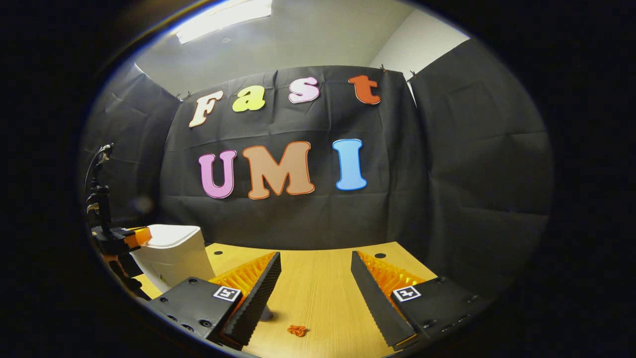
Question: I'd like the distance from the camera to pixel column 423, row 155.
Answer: 731 mm

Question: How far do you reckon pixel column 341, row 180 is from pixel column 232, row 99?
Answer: 936 mm

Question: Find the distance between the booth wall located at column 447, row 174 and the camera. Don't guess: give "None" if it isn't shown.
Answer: 604 mm

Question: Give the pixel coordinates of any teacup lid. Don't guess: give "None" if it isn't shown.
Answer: None

